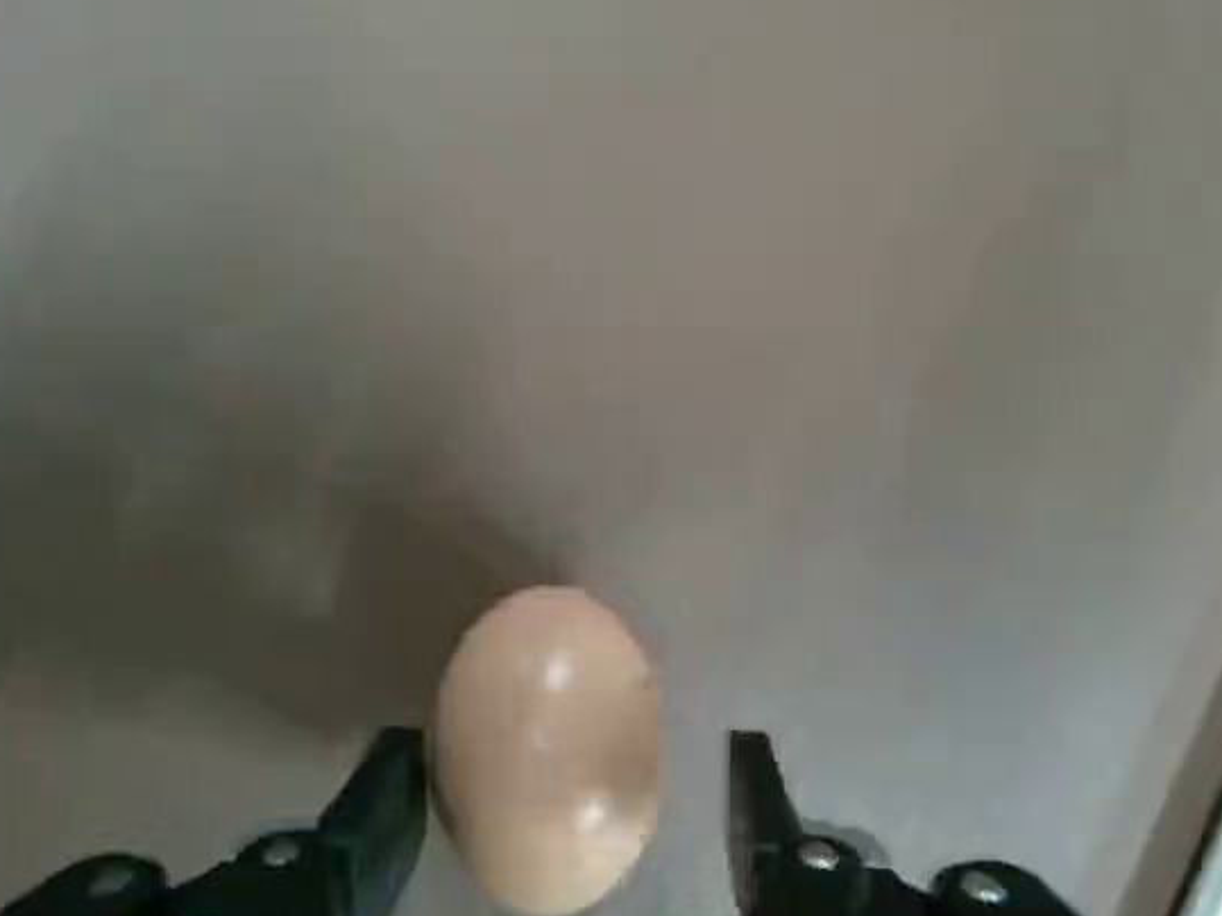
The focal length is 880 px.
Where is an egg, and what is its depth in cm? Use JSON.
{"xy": [547, 710], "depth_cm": 13.5}
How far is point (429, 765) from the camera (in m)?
0.15
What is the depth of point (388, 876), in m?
0.13
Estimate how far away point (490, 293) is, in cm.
16.5
